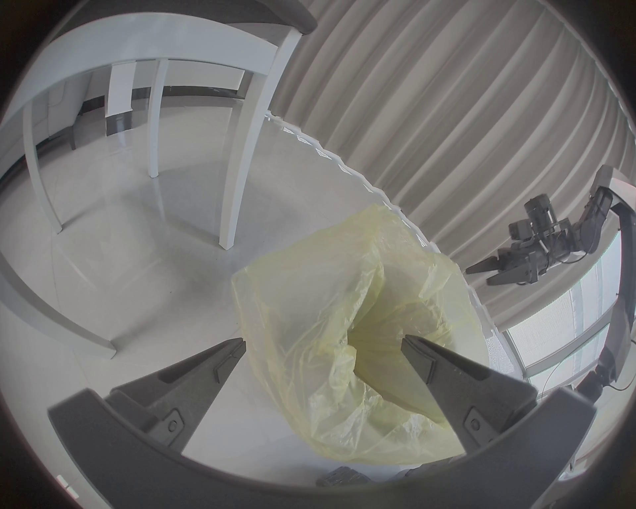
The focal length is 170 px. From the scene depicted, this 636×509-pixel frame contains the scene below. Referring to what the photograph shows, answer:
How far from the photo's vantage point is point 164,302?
0.256 m

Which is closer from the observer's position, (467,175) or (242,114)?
(242,114)

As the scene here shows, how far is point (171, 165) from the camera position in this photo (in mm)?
442

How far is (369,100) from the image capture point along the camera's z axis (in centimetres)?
89.7

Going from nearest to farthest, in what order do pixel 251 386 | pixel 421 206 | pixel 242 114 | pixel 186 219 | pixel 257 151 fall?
pixel 242 114, pixel 251 386, pixel 186 219, pixel 257 151, pixel 421 206

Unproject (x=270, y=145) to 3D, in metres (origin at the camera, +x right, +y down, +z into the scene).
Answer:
(-0.282, -0.629, 0.867)

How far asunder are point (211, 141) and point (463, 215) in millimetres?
1500

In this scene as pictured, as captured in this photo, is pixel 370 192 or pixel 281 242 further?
pixel 370 192

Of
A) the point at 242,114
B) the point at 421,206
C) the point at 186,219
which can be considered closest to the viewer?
the point at 242,114

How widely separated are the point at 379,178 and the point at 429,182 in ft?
1.131

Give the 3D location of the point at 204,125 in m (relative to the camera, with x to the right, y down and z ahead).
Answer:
(-0.645, -0.724, 0.699)

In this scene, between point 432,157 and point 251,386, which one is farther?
point 432,157

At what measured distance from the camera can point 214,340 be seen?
0.272 m

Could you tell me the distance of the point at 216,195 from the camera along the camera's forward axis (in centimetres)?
47.2

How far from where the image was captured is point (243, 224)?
0.463 metres

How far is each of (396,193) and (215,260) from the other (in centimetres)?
114.1

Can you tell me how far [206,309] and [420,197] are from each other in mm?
1253

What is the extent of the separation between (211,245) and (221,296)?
0.136 meters

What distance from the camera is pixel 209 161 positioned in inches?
21.55

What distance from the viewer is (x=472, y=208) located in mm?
853

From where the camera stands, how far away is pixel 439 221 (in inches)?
39.78

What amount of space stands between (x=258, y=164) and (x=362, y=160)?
2.598 feet

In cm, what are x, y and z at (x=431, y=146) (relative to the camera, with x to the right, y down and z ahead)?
(69.6, -66.8, 83.5)
